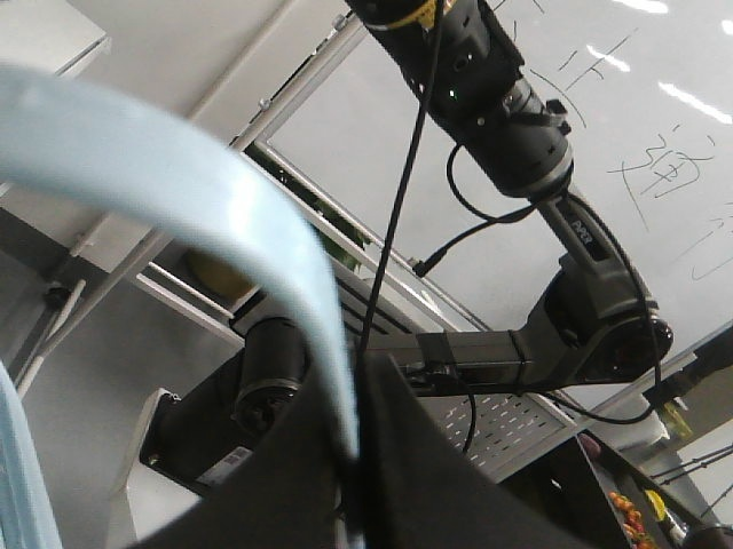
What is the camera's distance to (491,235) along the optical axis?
1.244m

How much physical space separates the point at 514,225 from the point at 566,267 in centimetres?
78.8

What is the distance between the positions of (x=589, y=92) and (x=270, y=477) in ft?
3.842

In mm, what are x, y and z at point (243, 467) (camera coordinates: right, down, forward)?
(-15, 29, 76)

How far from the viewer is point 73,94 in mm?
63

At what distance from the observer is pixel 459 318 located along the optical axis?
4.403 ft

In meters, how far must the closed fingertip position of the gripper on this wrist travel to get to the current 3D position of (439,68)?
0.284

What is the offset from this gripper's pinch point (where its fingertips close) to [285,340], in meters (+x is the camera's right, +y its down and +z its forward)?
(-0.060, 0.051, 0.376)

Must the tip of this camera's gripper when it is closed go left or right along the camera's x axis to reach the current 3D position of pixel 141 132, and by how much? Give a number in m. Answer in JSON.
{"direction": "left", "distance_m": 0.025}

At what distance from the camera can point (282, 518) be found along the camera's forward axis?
63 mm

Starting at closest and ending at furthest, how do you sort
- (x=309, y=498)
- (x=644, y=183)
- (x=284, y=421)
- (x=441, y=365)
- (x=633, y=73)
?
(x=309, y=498)
(x=284, y=421)
(x=441, y=365)
(x=633, y=73)
(x=644, y=183)

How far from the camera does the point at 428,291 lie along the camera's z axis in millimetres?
1300

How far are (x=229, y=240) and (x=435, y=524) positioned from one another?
3.9cm

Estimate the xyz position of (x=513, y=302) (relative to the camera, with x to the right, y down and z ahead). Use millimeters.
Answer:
(376, 128, 1334)

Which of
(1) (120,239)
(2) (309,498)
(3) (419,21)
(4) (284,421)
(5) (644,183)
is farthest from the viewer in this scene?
(1) (120,239)

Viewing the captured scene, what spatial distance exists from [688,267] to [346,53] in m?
0.930

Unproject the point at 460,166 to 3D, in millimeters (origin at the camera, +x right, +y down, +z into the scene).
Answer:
(218, -168, 1154)

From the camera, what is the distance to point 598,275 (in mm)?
446

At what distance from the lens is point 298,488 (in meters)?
0.070

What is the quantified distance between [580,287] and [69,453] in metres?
1.325

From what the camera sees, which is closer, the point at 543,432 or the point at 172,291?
the point at 172,291

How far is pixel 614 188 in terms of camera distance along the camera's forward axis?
1203mm

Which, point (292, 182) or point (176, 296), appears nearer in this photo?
point (292, 182)

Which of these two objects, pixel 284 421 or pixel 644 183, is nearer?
pixel 284 421

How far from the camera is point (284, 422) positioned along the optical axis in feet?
0.287

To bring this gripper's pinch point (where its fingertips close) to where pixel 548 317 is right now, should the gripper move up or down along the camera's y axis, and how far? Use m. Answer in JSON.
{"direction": "down", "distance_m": 0.030}
